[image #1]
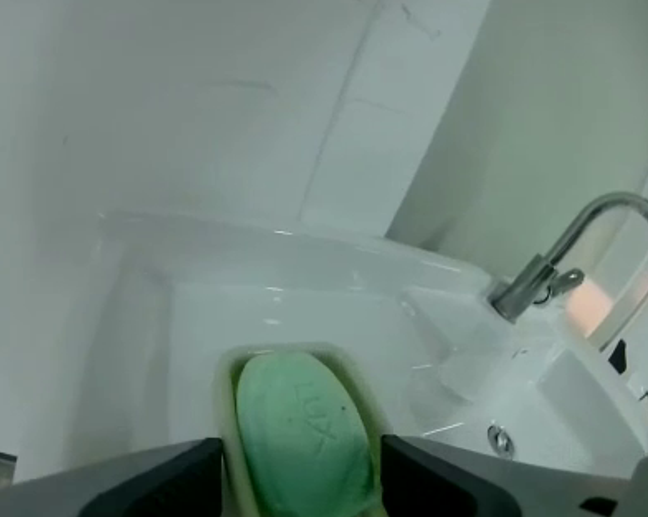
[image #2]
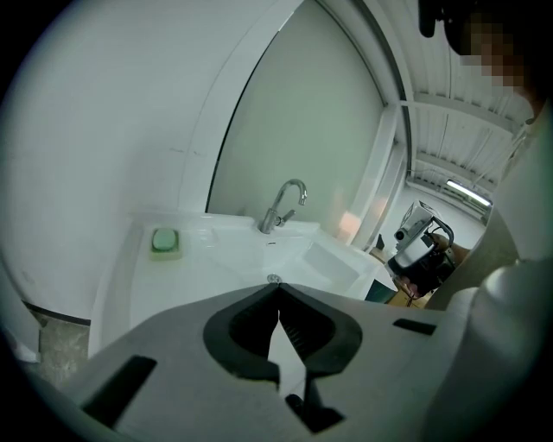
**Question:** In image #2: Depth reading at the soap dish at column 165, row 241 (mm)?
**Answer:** The soap dish at column 165, row 241 is at a depth of 278 millimetres.

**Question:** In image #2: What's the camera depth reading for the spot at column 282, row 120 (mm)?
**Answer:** The scene depth at the spot at column 282, row 120 is 585 millimetres.

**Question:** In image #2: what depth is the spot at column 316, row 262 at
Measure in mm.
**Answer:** The spot at column 316, row 262 lies at roughly 680 millimetres from the camera.

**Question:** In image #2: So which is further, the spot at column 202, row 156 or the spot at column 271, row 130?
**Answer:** Comparing how far the spot at column 202, row 156 and the spot at column 271, row 130 are from the camera, the farther is the spot at column 271, row 130.

